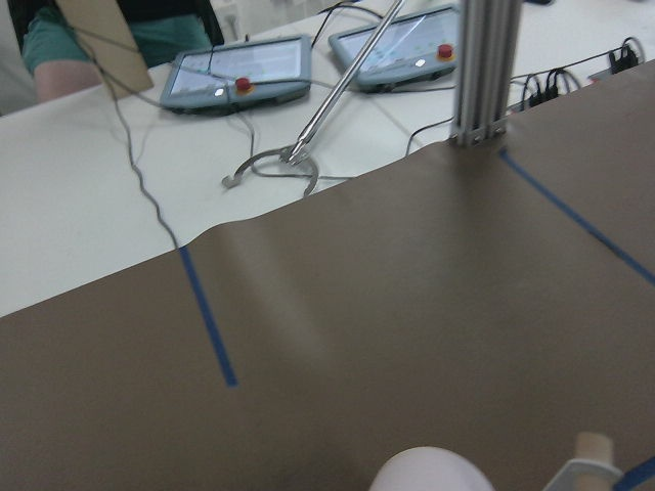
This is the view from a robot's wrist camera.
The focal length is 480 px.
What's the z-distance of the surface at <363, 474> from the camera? 0.368 meters
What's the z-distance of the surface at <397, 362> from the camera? 0.428 meters
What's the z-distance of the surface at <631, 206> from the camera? 0.523 meters
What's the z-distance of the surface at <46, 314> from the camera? 0.516 meters
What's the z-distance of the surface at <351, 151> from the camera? 0.788 meters
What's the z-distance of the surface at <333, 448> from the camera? 0.384 meters
